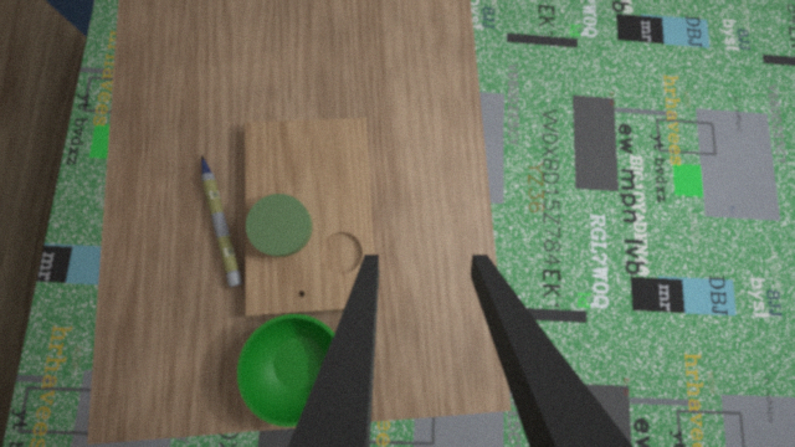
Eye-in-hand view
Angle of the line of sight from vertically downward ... 10°
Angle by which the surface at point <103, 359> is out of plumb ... 90°
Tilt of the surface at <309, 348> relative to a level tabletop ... 1°
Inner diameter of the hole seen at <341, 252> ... 3 cm
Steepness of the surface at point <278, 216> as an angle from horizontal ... 0°
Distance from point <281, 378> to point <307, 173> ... 17 cm
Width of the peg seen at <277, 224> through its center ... 5 cm
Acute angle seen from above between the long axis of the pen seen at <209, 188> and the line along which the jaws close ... 72°
